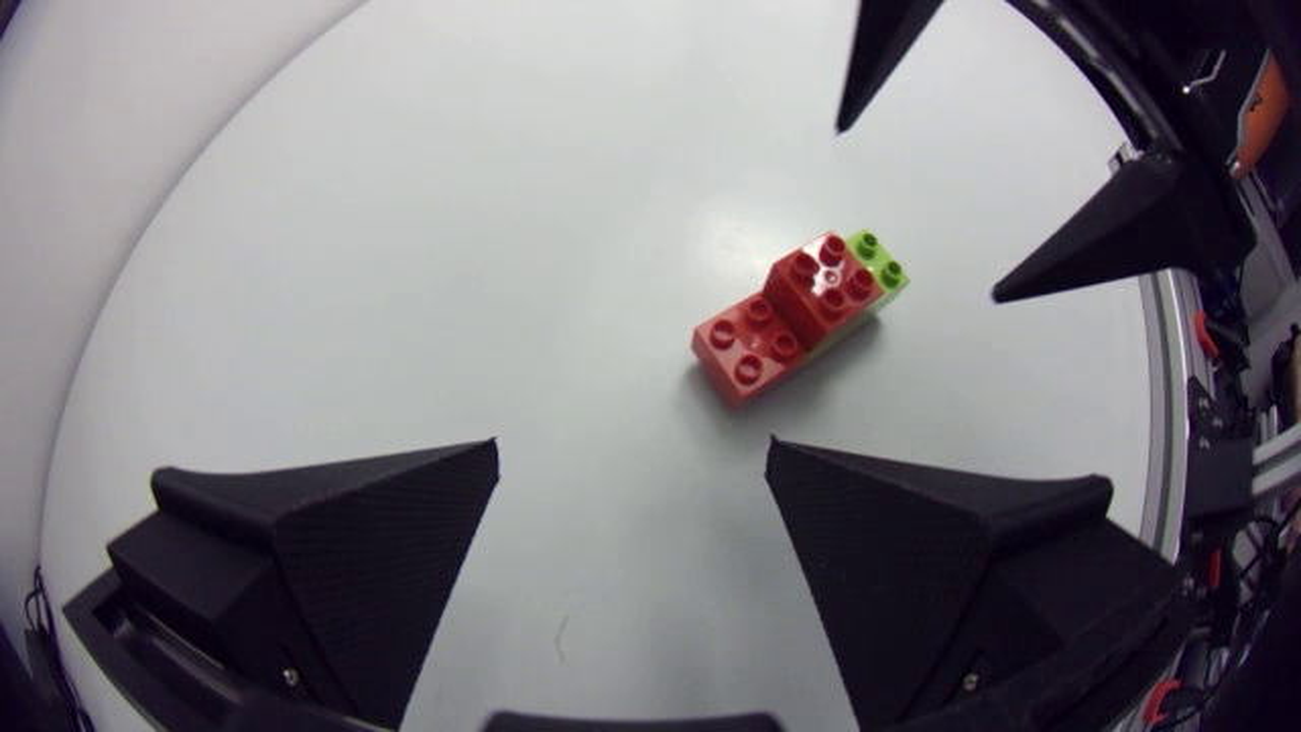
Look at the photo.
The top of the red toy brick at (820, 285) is 5.0 centimetres above the table.
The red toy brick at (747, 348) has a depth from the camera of 16.0 centimetres.
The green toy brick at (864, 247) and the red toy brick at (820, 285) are 4.2 centimetres apart.
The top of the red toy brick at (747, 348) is 3.2 centimetres above the table.
